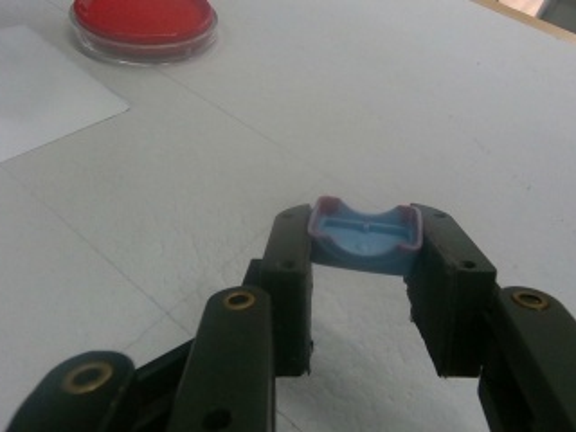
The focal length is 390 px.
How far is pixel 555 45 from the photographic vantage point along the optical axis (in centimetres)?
30.9

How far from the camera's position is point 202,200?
0.544 feet

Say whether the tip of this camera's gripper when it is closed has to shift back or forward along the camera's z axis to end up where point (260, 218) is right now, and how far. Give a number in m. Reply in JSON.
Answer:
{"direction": "forward", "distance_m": 0.052}

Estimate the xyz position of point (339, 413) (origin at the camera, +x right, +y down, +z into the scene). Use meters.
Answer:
(0.016, 0.060, 0.117)

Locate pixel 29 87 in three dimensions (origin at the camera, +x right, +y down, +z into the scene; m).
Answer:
(-0.125, -0.063, 0.201)

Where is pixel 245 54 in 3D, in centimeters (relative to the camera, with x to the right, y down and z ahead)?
(-2.5, -9.9, 24.4)

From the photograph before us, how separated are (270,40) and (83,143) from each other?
0.139m

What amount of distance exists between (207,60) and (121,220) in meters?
0.124

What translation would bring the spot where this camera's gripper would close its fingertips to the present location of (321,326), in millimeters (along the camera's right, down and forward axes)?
(-8, 32, 24)

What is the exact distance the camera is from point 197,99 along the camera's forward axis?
0.209 m

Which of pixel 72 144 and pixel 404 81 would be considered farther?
pixel 404 81

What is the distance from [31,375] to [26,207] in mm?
66

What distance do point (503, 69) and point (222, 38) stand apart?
200 millimetres

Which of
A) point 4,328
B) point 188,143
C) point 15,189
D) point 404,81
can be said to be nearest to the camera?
point 4,328

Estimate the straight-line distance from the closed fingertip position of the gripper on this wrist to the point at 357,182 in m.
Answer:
0.075

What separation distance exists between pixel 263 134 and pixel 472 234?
0.362 feet

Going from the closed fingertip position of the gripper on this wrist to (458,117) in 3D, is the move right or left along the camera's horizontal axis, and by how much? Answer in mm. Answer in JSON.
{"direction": "right", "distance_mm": 82}

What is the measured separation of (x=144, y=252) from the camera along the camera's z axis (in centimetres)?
14.8

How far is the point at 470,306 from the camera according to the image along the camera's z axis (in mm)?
65

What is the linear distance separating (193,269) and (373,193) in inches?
3.38

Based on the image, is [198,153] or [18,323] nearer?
[18,323]

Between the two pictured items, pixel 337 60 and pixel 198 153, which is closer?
pixel 198 153

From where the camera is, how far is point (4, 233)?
14.8 centimetres

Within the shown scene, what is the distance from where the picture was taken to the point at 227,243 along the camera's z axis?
15.3cm

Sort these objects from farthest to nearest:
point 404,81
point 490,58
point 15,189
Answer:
point 490,58, point 404,81, point 15,189

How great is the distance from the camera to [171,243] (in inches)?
5.95

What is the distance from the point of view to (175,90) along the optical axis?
0.213 m
